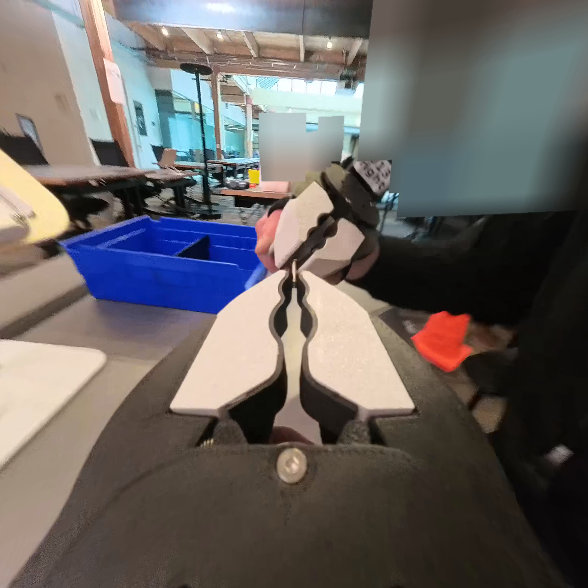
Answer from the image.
Operator: Not the pixel distance, the real one: how far is the blue divided bin located at [152, 273] from pixel [54, 101]?
Robot: 730.2 cm
Operator: Let me know the depth of pixel [59, 384].
Robot: 27.4 cm
Operator: quick q: the blue divided bin located at [152, 273] under 20 cm from the cam?
Robot: nope
Operator: What depth would a depth sensor at the camera report for pixel [231, 344]?
Robot: 8.1 cm
Operator: For this image, determine the depth of pixel [119, 308].
Robot: 41.2 cm
Operator: I'd like the distance from the camera to pixel [446, 375].
Robot: 140.6 cm
Operator: What's the straight distance from pixel [59, 384] over to pixel [141, 245]?
Robot: 34.1 cm
